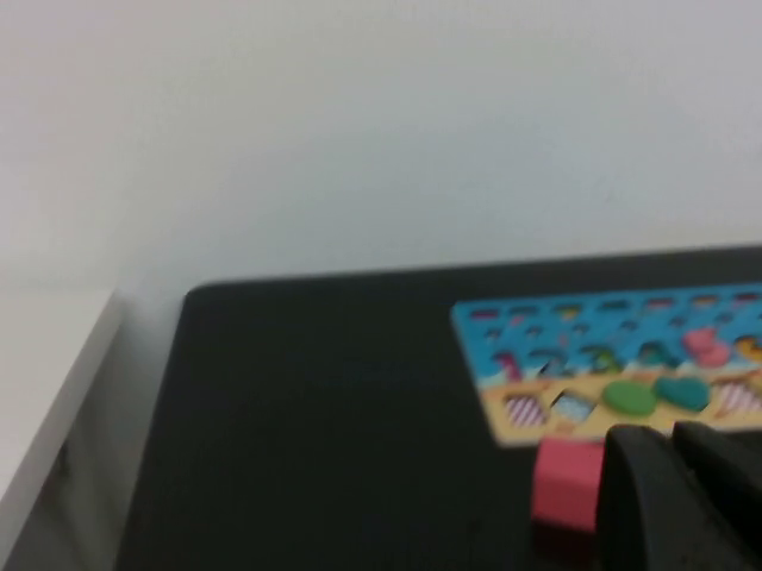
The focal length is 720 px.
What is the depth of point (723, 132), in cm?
70.5
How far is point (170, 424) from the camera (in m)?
0.522
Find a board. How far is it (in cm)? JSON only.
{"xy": [564, 365], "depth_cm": 57.7}
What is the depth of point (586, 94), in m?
0.670
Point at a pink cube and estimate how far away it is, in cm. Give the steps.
Position in the image: (567, 466)
Edge pixels: (561, 525), (571, 440)
Size in the image = sqrt((571 - 561)^2 + (525 - 440)^2) = 86 px
True size: about 5.0 cm
Distance from the camera = focal length * true size / size in the image = 720 * 5.0 / 86 = 41.9 cm
